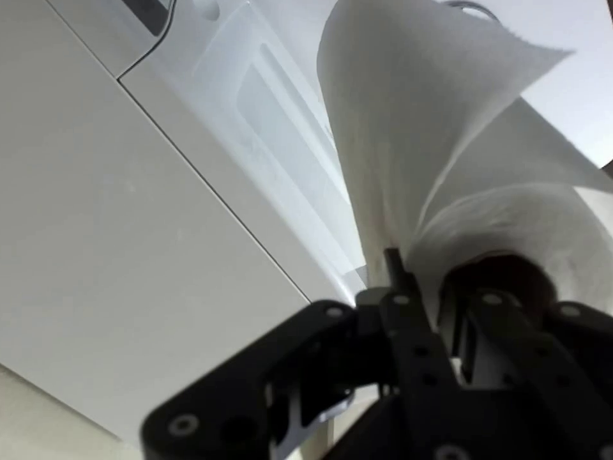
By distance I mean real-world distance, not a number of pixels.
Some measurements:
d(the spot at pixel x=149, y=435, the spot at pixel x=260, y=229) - 317 millimetres
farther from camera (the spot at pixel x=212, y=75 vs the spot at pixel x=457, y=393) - The spot at pixel x=212, y=75
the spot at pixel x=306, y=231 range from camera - 409 millimetres
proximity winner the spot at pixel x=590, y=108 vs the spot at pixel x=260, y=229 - The spot at pixel x=260, y=229
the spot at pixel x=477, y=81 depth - 152 millimetres
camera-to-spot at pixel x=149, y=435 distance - 81 millimetres
